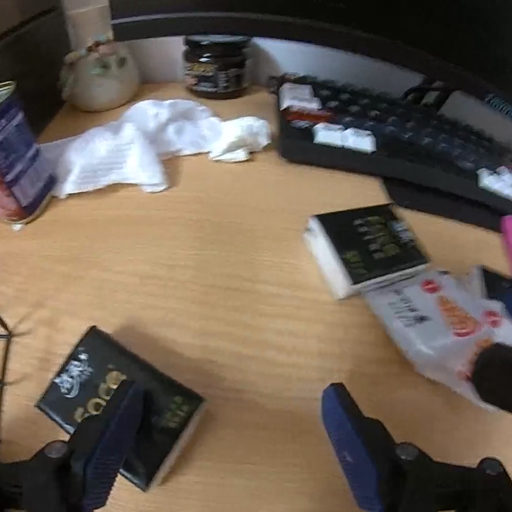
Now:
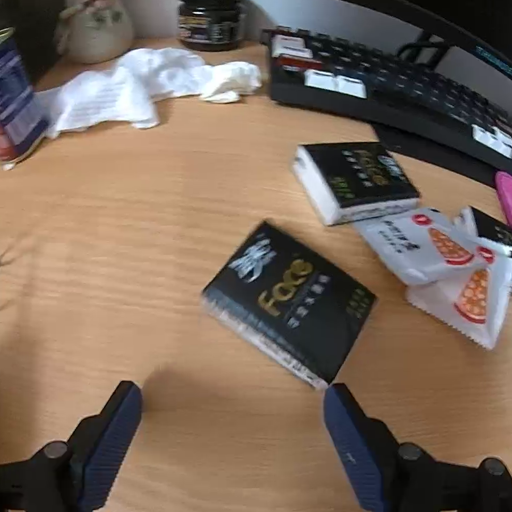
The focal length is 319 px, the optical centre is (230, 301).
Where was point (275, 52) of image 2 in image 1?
[283, 104]
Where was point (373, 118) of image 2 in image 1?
[382, 172]
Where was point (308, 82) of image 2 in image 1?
[317, 139]
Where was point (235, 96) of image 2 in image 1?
[244, 155]
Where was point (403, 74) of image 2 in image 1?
[411, 120]
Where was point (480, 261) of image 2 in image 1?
[487, 328]
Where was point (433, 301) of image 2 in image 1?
[440, 369]
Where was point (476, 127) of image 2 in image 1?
[482, 172]
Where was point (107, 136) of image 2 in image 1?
[117, 198]
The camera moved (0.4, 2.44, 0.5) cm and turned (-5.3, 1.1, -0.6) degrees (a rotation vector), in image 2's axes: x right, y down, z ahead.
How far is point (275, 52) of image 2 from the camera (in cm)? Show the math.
Match in image 1: (283, 104)
Lens distortion: too large to triangulate
Depth by eye ≈ 19.6 cm
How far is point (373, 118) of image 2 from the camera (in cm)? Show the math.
Match in image 1: (382, 172)
Lens distortion: too large to triangulate
Depth by eye ≈ 19.7 cm
